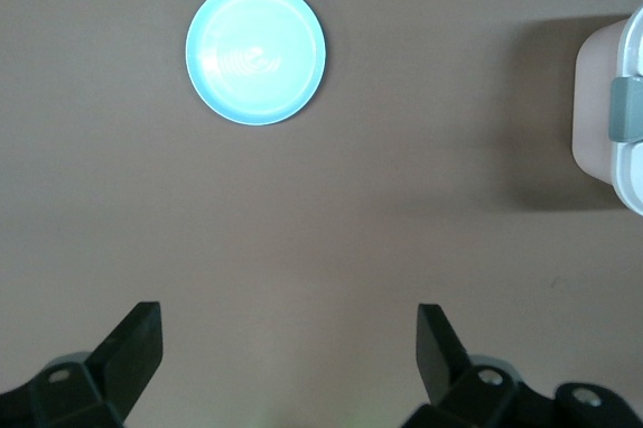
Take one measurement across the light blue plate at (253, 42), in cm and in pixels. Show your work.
Real size ≈ 18.4 cm
Edge pixels: (186, 53), (325, 53)
Size in pixels = 325 - 186 = 139 px
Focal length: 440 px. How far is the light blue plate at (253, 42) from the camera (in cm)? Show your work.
Depth = focal length · real size / size in pixels = 440 · 18.4 / 139 = 58.2 cm
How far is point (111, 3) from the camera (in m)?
0.58
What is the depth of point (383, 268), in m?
0.63
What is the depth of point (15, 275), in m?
0.66
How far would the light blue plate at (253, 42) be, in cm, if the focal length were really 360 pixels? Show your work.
Depth = focal length · real size / size in pixels = 360 · 18.4 / 139 = 47.7 cm
